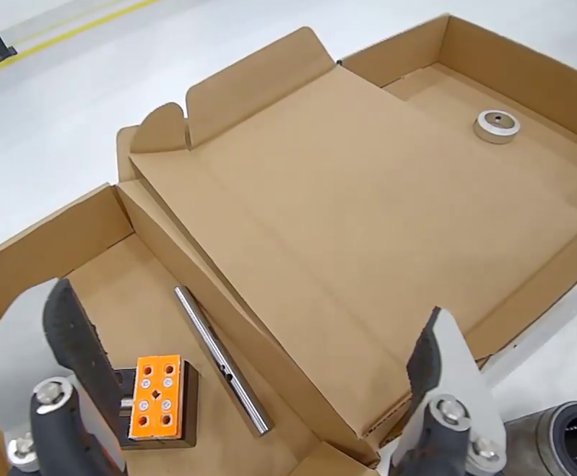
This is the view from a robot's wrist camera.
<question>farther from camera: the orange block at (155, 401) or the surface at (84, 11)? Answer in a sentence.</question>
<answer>Between the orange block at (155, 401) and the surface at (84, 11), the more distant from the lens is the surface at (84, 11).</answer>
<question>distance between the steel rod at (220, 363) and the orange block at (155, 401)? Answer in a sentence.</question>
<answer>Taking depth into account, the steel rod at (220, 363) and the orange block at (155, 401) are 6.7cm apart.</answer>
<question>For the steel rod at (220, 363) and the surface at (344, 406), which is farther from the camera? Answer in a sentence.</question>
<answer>Out of the steel rod at (220, 363) and the surface at (344, 406), the one further from the camera is the steel rod at (220, 363).</answer>
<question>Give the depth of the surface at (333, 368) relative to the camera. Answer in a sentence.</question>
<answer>Measured from the camera, the surface at (333, 368) is 21.3cm away.</answer>
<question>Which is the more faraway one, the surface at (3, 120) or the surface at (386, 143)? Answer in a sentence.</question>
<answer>Between the surface at (3, 120) and the surface at (386, 143), the one lying at greater depth is the surface at (3, 120).</answer>
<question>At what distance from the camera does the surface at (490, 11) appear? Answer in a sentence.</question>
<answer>The depth at the surface at (490, 11) is 237.9cm.</answer>
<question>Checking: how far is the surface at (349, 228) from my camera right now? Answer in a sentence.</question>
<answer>The depth of the surface at (349, 228) is 30.0cm.</answer>
